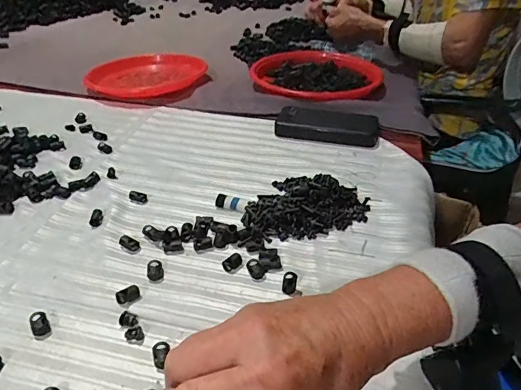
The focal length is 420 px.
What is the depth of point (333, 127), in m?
0.609
